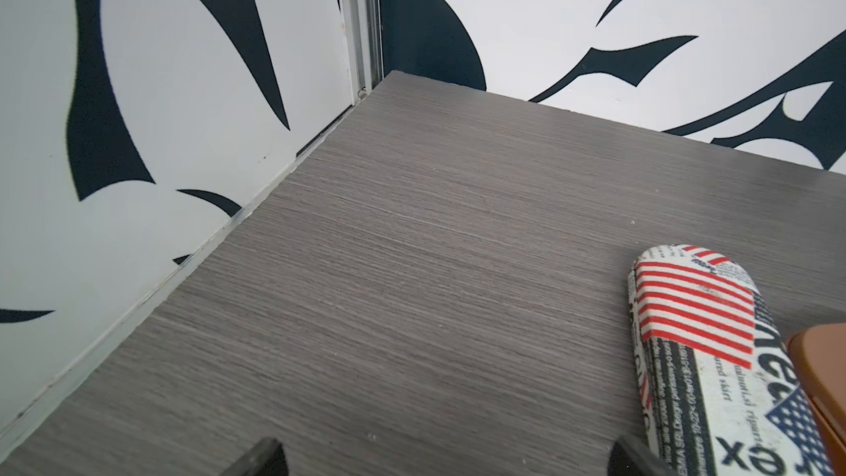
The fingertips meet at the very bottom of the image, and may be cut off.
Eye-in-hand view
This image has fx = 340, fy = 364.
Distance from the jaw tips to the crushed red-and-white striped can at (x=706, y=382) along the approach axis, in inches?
About 2.1 in, forward only.
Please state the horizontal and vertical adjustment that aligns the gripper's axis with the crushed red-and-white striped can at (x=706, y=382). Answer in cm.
It's 12.3 cm right and 2.6 cm down.
